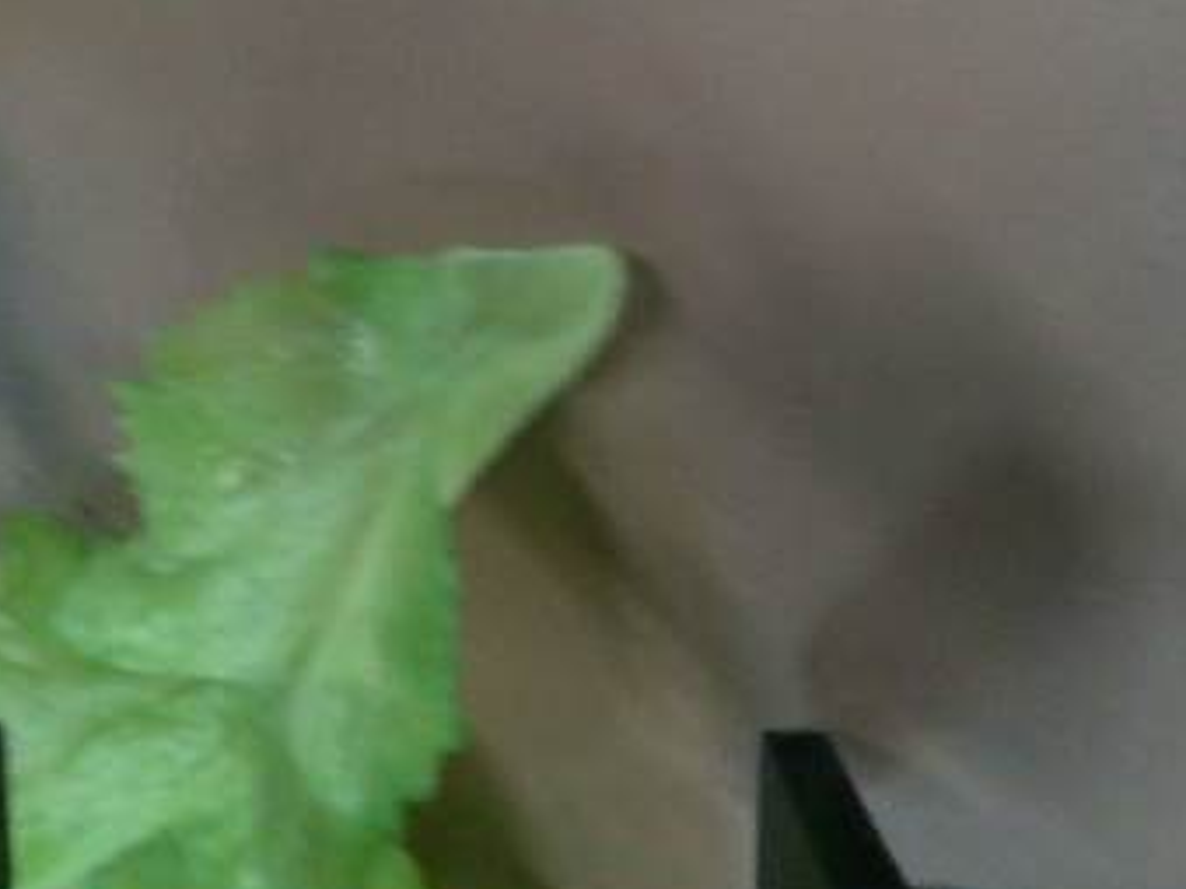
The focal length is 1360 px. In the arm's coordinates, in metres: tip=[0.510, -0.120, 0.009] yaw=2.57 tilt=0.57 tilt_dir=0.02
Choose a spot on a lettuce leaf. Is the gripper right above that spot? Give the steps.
Lettuce leaf: pixel (222, 687)
Where the gripper would land: (395, 768)
Gap right in the picture ≈ -0.023 m
Gap up in the picture ≈ 0.005 m
Picture right, in the arm's axes = (cos(yaw), sin(yaw)) = (cos(2.57), sin(2.57)) = (-0.841, 0.541)
Picture up, in the arm's axes = (-sin(yaw), cos(yaw)) = (-0.541, -0.841)
Move = gap right * picture right + gap up * picture up = -0.023 * (-0.841, 0.541) + 0.005 * (-0.541, -0.841) = (0.017, -0.017) m
Target = tip + move = (0.510, -0.120) + (0.017, -0.017) = (0.527, -0.137) m
Length of the move = sqrt(0.017^2 + (-0.017)^2) = 0.024 m
Lined up (within 0.02 m)? 0.024 >= 0.02, so no
